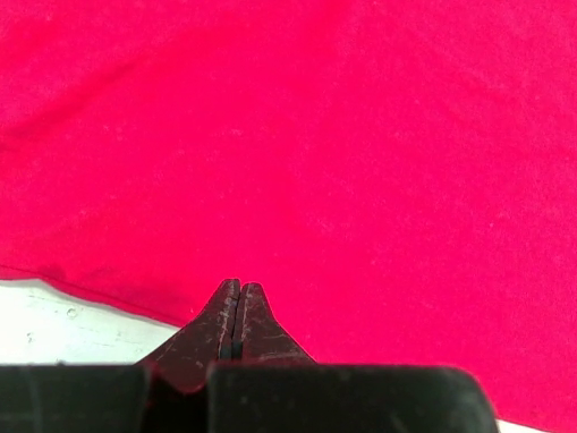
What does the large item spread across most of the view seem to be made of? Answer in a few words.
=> Soft woven or knit fabric
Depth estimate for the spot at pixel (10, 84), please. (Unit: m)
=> 0.187
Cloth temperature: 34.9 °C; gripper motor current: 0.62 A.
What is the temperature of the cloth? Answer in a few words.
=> 34.9 °C
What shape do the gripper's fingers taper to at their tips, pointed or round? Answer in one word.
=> Pointed
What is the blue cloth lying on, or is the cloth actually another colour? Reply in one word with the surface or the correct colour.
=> Red
